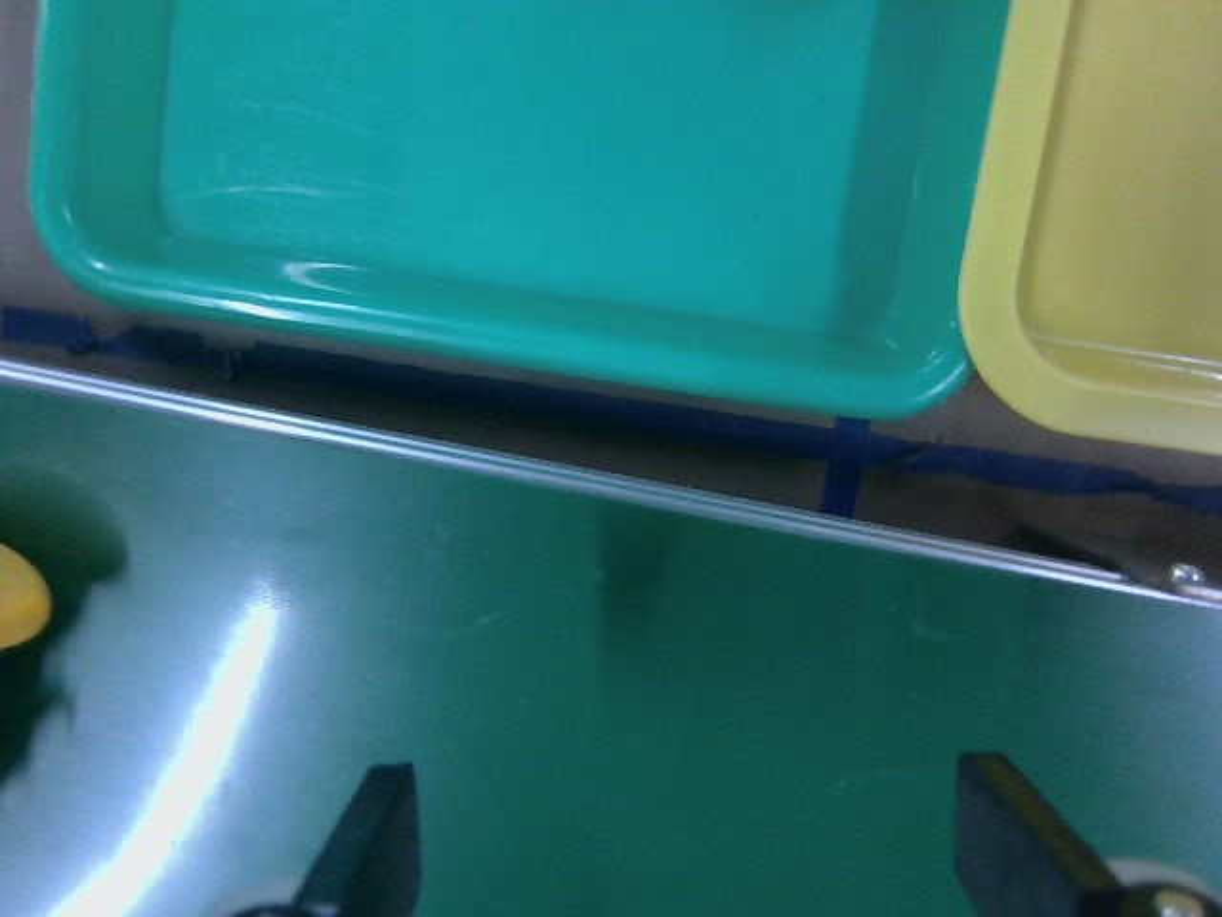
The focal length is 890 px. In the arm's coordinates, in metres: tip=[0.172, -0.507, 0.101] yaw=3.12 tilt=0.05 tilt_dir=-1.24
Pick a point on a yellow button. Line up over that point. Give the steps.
Yellow button: at (23, 591)
Going straight down, the gripper lands at: (672, 709)
Offset right in the image ≈ -0.137 m
Offset up in the image ≈ 0.031 m
Image right, in the arm's axes = (cos(yaw), sin(yaw)) = (cos(3.12), sin(3.12)) = (-1.000, 0.022)
Image up, in the arm's axes = (-sin(yaw), cos(yaw)) = (-0.022, -1.000)
Move = offset right × image right + offset up × image up = -0.137 × (-1.000, 0.022) + 0.031 × (-0.022, -1.000) = (0.136, -0.034) m
Target = tip + move = (0.172, -0.507) + (0.136, -0.034) = (0.308, -0.541) m
Length of the move = √(0.136² + (-0.034)²) = 0.140 m
Lined up before the move (within 0.02 m)? 0.140 ≥ 0.02, so no
